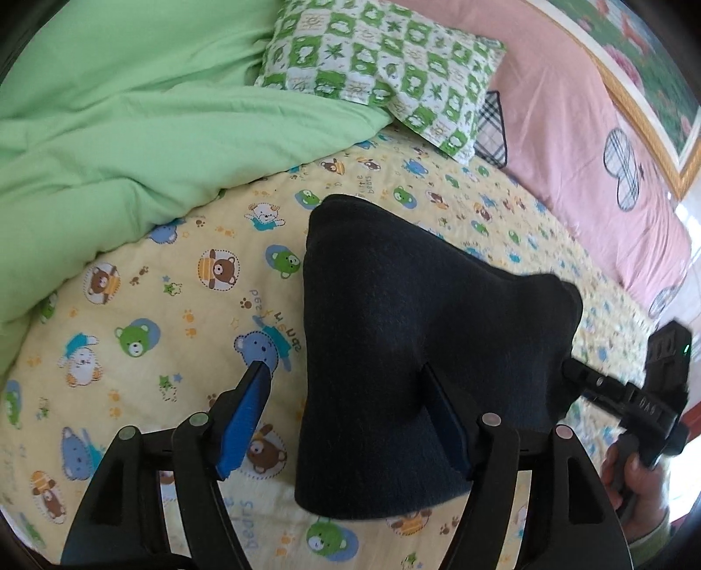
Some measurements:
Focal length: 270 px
I'd like to know which is nearer the camera: the surface at (406, 459) or the surface at (510, 364). Return JSON.
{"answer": "surface at (406, 459)"}
Depth estimate for the surface at (264, 329), please. Measure in inches. No need to be exact. Return JSON.
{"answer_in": 6}
Pick the farther one: the surface at (301, 259) or the surface at (536, 423). Return JSON.
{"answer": "surface at (301, 259)"}
What's the distance from my viewpoint to the surface at (265, 182)? Measure in inches. No need to be exact. Return JSON.
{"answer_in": 9}
From where this photo was taken, how far away is the bedsheet at pixel (166, 316)? Measure in inches. No need to be exact. Return JSON.
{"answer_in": 5}
Are the camera and the surface at (369, 187) separated by more than 8.6 inches? Return JSON.
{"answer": true}
